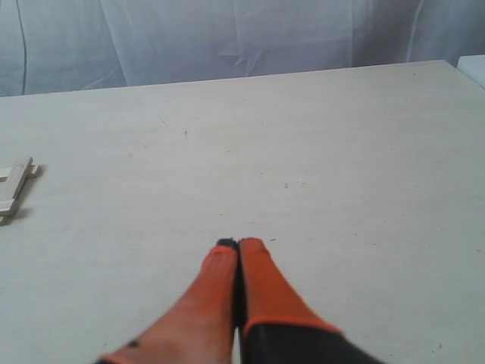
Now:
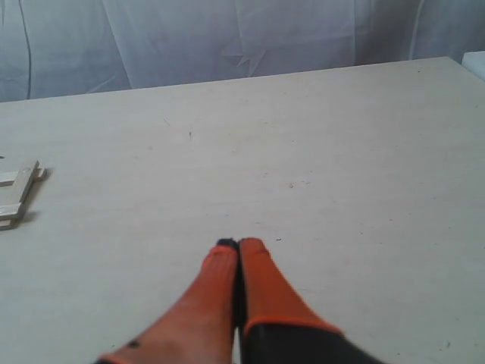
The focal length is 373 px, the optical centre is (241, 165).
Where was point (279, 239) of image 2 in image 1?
[273, 239]
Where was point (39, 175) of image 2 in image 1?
[32, 172]
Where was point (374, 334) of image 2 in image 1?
[369, 335]
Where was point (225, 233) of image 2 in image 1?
[221, 232]
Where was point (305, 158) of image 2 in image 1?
[302, 159]
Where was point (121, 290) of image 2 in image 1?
[114, 289]
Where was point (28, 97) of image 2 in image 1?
[22, 92]
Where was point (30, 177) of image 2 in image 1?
[24, 174]
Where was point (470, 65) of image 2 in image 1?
[466, 69]
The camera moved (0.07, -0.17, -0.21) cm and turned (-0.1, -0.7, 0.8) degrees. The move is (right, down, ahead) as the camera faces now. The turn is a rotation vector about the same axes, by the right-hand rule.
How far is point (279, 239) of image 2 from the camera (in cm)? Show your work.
Match in image 1: (273, 239)
Lens distortion: small
Without the rotation = (273, 239) rotated by (0.1, 0.7, -0.8) degrees = (279, 238)
Disparity in y = 238 - 239 = -1 px, too small to triangulate
Depth ≈ 34.9 cm
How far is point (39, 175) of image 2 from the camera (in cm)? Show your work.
Match in image 1: (32, 172)
Lens distortion: small
Without the rotation = (32, 172) rotated by (0.1, 0.7, -0.8) degrees = (38, 174)
Disparity in x = 38 - 39 = -1 px, too small to triangulate
Depth ≈ 47.5 cm
